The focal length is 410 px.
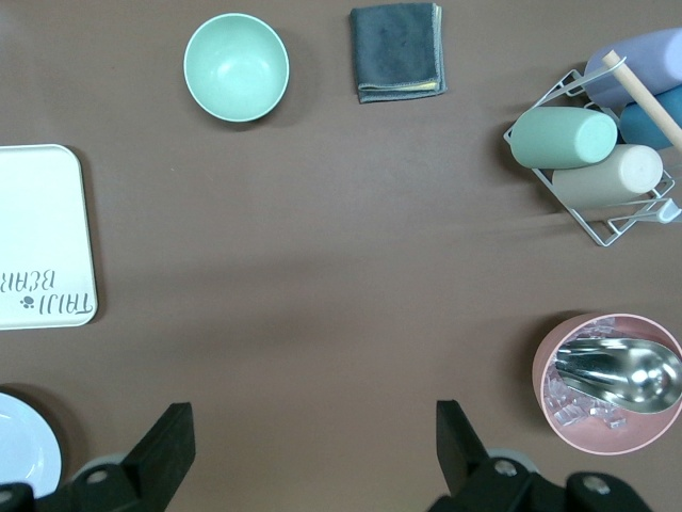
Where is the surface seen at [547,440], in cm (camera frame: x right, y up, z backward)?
(32.3, -28.9, -64.9)

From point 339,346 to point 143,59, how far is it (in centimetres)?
50.2

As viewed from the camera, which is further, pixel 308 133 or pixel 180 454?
pixel 308 133

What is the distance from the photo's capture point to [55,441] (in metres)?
0.618

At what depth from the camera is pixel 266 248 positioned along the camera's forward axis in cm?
61.1

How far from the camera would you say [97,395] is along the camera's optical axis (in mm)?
637

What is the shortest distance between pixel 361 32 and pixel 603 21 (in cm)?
34.2

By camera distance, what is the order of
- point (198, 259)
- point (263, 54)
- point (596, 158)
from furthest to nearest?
point (198, 259), point (263, 54), point (596, 158)

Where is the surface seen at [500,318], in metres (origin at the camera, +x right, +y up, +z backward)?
(0.238, -0.092, -0.625)

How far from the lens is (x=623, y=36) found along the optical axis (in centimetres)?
57.7

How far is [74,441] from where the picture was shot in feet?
2.121

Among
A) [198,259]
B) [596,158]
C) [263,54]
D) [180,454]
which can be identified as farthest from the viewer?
[198,259]

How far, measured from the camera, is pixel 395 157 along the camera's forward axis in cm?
59.6

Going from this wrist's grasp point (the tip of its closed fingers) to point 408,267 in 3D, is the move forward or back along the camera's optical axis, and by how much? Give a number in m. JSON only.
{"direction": "forward", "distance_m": 0.451}

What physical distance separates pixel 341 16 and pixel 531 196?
1.227 feet

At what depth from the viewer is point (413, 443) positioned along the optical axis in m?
0.649

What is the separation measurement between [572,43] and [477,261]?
335mm

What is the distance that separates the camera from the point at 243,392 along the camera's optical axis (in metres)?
0.637

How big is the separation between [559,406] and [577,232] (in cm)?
25.9

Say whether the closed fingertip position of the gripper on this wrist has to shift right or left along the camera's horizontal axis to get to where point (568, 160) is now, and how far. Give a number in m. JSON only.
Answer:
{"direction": "right", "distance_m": 0.268}

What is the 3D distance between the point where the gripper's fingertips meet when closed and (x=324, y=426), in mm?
523

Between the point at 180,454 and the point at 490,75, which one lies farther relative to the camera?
the point at 490,75

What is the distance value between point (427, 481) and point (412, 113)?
0.570 m

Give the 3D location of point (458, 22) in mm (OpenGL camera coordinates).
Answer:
(161, 329, -574)

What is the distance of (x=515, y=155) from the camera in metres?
0.541

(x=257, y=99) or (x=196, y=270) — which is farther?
(x=196, y=270)

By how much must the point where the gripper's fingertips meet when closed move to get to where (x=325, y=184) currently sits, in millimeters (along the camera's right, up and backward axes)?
(-16, 167, -436)
